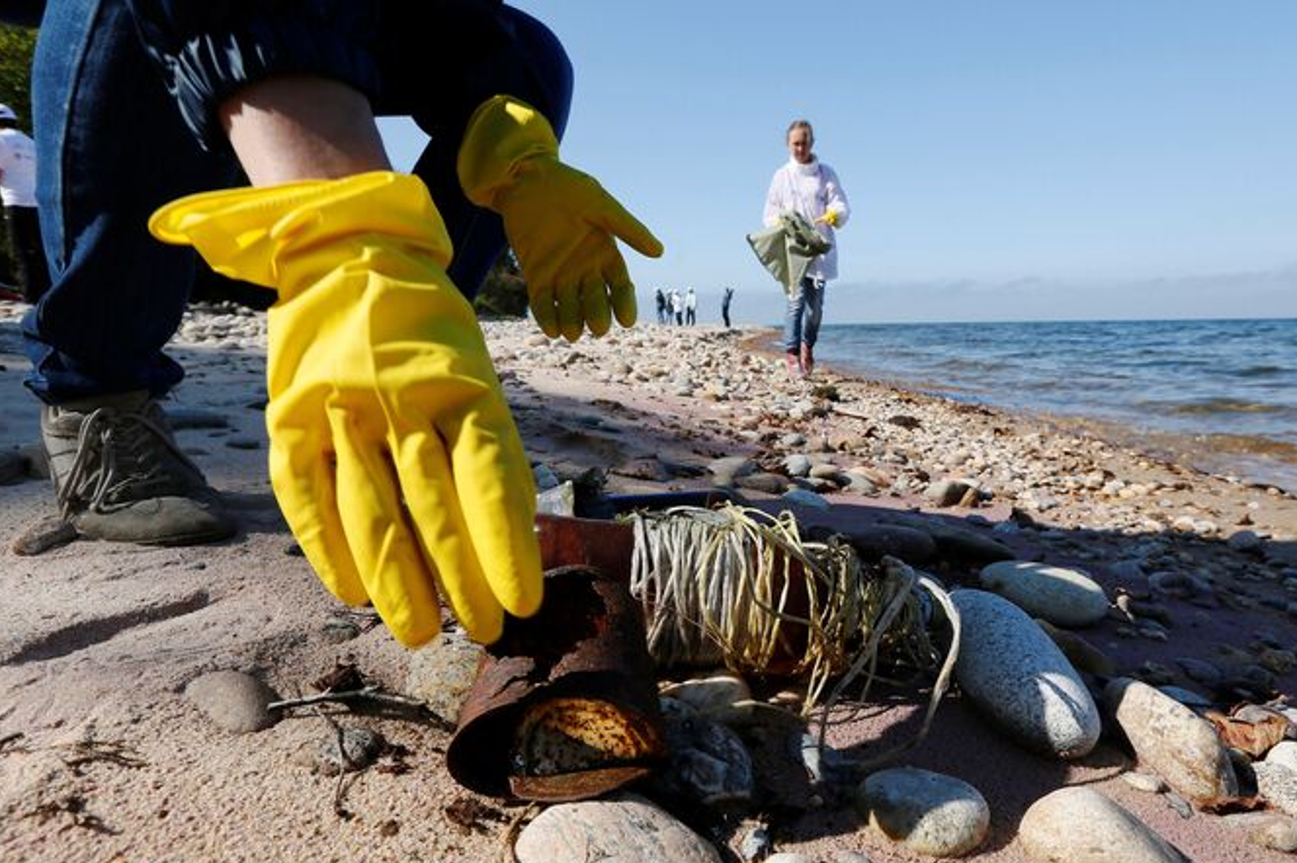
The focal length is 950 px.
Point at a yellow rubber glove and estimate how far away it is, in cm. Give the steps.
Position in the image: (379, 399)
Opposite edges: (286, 184), (485, 641)
Size in pixels = sqrt((485 - 286)^2 + (641 - 184)^2) = 498 px
Physical size ≈ 22.2 cm
Distance = focal length * physical size / size in pixels = 950 * 22.2 / 498 = 42.3 cm
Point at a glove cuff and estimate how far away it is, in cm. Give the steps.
Position in the image: (301, 221)
Opposite edges: (153, 233), (438, 213)
Size in pixels = sqrt((438 - 153)^2 + (233 - 213)^2) = 286 px
Physical size ≈ 12.4 cm
Distance = focal length * physical size / size in pixels = 950 * 12.4 / 286 = 41.2 cm
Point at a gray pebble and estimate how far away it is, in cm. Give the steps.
Position in the image: (233, 699)
Opposite edges: (186, 686), (276, 717)
Size in pixels = sqrt((276 - 186)^2 + (717 - 686)^2) = 95 px
Physical size ≈ 5.6 cm
Distance = focal length * physical size / size in pixels = 950 * 5.6 / 95 = 56.0 cm
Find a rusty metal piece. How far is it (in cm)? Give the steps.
Position in the image: (563, 698)
Opposite edges: (510, 795), (624, 586)
Size in pixels = sqrt((624 - 510)^2 + (795 - 586)^2) = 238 px
Physical size ≈ 12.5 cm
Distance = focal length * physical size / size in pixels = 950 * 12.5 / 238 = 49.9 cm
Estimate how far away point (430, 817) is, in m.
0.498
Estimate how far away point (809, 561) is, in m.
0.630
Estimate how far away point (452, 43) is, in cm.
75.3
